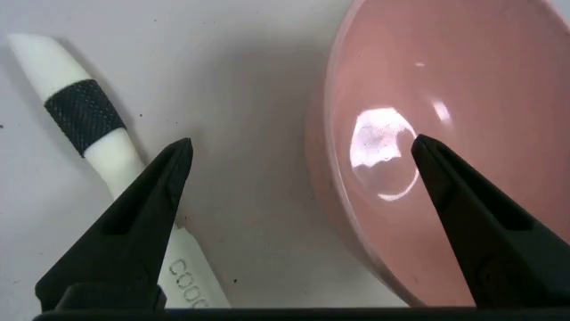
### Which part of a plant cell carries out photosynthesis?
The chloroplast

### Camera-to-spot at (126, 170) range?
5.5in

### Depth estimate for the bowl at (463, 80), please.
6.6in

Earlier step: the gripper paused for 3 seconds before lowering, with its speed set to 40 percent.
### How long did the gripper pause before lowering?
3 seconds

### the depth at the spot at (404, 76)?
6.8in

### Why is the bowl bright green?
The bowl isn't green; it's pink.

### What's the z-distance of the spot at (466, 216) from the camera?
3.7in

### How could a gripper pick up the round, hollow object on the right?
Put one finger inside and one outside the rim, then squeeze gently.

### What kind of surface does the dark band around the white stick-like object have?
A fine, textured grid-like pattern

